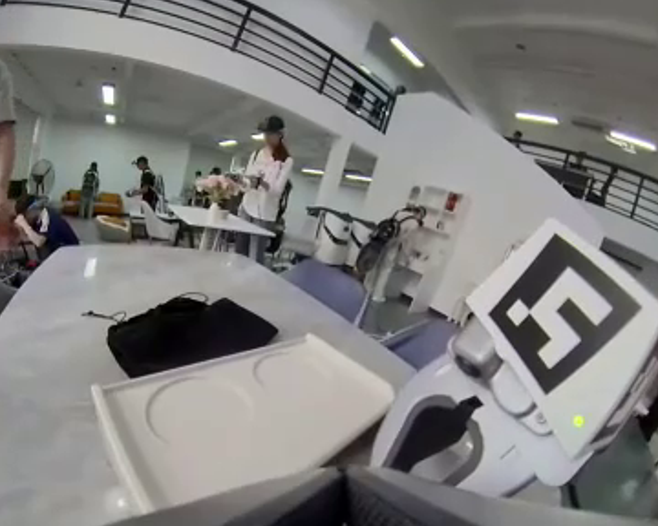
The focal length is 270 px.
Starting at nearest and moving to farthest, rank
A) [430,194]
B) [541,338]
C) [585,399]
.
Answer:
1. [585,399]
2. [541,338]
3. [430,194]

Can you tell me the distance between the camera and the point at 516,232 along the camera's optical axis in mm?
3334

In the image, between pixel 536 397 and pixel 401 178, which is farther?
pixel 401 178

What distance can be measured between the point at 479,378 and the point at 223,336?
356mm

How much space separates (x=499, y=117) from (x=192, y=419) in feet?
19.463

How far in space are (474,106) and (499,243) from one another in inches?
112.06

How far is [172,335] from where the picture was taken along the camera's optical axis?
33.3 cm

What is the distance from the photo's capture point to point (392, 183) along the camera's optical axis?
14.503ft

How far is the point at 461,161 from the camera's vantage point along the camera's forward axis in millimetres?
3842

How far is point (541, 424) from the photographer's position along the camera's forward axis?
89mm

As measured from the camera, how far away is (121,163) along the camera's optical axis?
14.807 feet

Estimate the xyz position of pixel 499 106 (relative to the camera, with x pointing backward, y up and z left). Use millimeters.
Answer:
(-4226, 2834, -2842)

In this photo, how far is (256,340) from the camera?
41.0 cm

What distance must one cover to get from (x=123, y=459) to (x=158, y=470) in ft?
0.073

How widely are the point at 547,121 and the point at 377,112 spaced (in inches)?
106.45

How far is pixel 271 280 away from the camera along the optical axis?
31.78 inches

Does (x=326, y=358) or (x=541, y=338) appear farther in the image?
(x=326, y=358)

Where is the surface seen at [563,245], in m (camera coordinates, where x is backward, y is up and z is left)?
(-0.101, 0.013, -0.101)

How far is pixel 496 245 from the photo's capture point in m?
3.453

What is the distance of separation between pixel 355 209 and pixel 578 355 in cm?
517.6

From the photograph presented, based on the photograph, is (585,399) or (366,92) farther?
(366,92)

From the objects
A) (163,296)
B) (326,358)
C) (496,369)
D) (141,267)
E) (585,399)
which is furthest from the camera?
(141,267)

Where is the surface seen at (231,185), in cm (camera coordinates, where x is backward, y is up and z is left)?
(-174.5, 51.0, 61.3)
